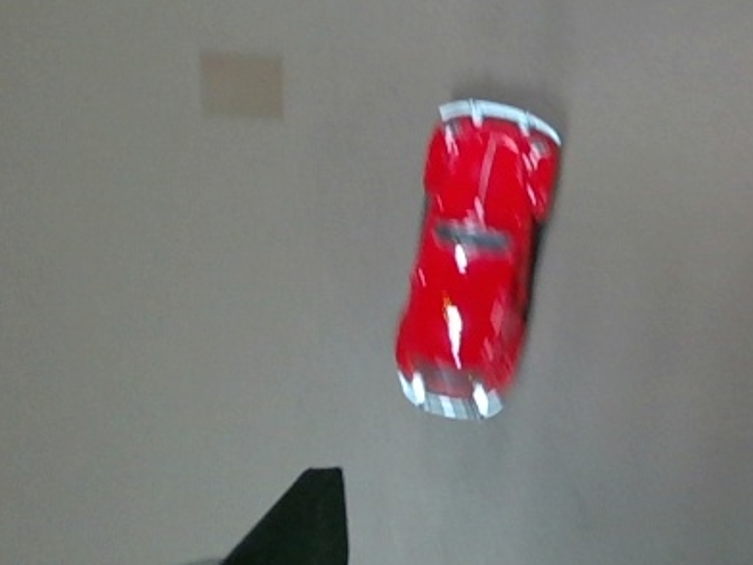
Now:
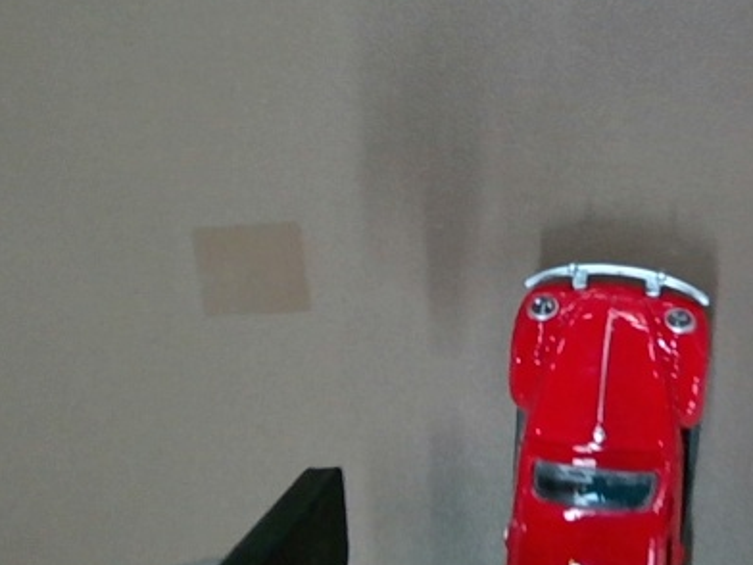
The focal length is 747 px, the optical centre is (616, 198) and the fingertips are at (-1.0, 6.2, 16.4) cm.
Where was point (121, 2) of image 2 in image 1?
out of view
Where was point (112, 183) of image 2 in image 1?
[141, 12]
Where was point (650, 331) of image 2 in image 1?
[519, 153]
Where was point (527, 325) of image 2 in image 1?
[439, 141]
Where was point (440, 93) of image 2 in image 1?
out of view
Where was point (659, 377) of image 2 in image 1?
[522, 183]
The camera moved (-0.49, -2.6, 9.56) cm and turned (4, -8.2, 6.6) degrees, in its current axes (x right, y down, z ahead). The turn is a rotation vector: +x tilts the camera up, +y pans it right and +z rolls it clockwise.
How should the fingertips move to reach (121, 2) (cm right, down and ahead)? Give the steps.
Match in image 1: out of view, so can't triangulate
Depth ~ 18.2 cm
Right of the camera = (x - centre x) * depth / focal length = (121 - 616) * 18.2 / 747 = -12.1 cm
Down from the camera = (y - centre y) * depth / focal length = (2 - 198) * 18.2 / 747 = -4.8 cm
From the fingertips = (right, down, depth) - fingertips = (-12.1, -4.8, 18.2) - (-1.0, 6.2, 16.4) = (-11.1, -11.0, 1.8) cm
Would the fingertips close on that exact spot? no
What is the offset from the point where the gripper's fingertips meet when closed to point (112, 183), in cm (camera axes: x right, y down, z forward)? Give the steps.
Match in image 1: (141, 12)
Lens distortion: small
With the camera's turn undone = (141, 12) rotated by (-4, 8.2, -6.6) degrees = (271, 123)
Shift in x = 271 - 112 = 159 px
Pixels from centre = 271 - 616 = -345 px
Depth = (focal length * move right - pixels from centre * move ahead) / shift = (747 * (-0.49) - (-345) * 9.56) / 159 = (-366.03 - (-3298.2)) / 159 = 2932.17 / 159 = 18.4 cm
Right of the camera ~ -12.6 cm
Down from the camera ~ -0.4 cm
From the fingertips = (right, down, depth) - fingertips = (-12.6, -0.4, 18.4) - (-1.0, 6.2, 16.4) = (-11.6, -6.6, 2.0) cm
Would the fingertips close on that exact spot? no
